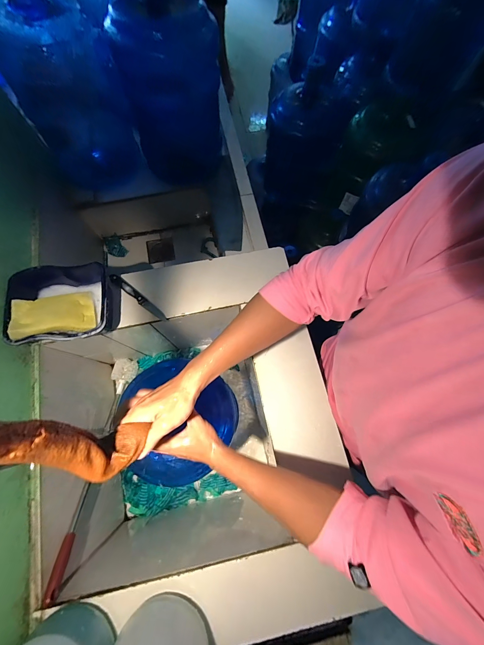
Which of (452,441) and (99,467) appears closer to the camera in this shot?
(452,441)

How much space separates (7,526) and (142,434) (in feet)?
1.600

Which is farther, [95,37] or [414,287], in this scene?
[95,37]

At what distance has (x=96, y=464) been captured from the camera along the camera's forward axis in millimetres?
307

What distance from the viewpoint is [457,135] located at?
90.9cm

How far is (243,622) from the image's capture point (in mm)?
458

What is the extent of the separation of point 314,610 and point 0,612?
539 millimetres

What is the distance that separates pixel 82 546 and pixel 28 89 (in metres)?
1.246

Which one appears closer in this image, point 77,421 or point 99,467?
point 99,467

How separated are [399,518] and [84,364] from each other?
930 mm

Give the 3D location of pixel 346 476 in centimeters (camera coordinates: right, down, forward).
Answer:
(20.8, 30.9, 52.7)

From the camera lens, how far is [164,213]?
3.467 feet

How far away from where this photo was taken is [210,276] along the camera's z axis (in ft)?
2.147

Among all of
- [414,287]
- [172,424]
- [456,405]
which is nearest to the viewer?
[456,405]

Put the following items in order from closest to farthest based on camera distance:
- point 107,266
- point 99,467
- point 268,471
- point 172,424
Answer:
point 99,467 < point 172,424 < point 268,471 < point 107,266

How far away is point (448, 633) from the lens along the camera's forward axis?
22.0 centimetres

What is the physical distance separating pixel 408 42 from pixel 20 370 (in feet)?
4.595

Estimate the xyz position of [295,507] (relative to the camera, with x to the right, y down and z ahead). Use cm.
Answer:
(7.3, 25.5, 36.3)

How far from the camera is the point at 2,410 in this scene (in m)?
0.487

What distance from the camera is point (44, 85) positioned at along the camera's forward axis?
702 millimetres

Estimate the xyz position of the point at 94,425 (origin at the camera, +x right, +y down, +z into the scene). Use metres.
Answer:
(-0.450, 0.313, 0.804)

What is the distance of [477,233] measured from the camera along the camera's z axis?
192mm

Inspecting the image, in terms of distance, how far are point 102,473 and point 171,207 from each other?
0.955 meters
